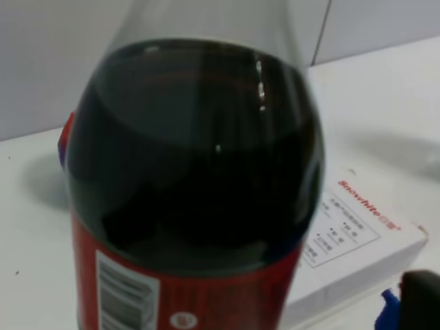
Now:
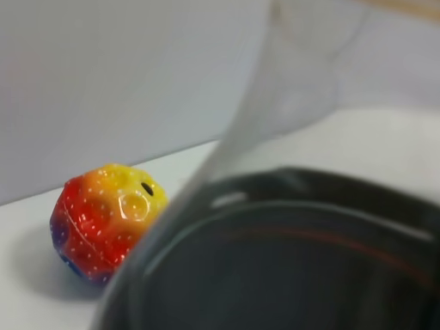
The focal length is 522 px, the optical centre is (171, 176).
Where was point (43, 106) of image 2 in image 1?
[52, 54]
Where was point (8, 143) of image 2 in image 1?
[22, 85]
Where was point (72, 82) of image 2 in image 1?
[77, 33]
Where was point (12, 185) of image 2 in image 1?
[25, 122]
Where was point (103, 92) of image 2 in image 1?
[104, 44]
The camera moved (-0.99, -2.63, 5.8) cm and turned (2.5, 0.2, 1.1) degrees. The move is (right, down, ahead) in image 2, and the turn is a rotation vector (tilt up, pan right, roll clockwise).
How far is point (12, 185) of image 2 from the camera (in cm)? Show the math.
Same point in image 1: (25, 122)
Lens distortion: small
Without the rotation = (25, 122) rotated by (-2.5, -0.2, -1.1) degrees = (23, 148)
Parallax in y = 148 − 185 = -37 px
Pixels from centre = 148 − 176 = -28 px
Depth = (focal length × move down − pixels from centre × move ahead) / parallax = (522 × (-2.63) − (-28) × 5.8) / (-37) = (-1372.86 − (-162.4)) / (-37) = -1210.46 / (-37) = 32.7 cm
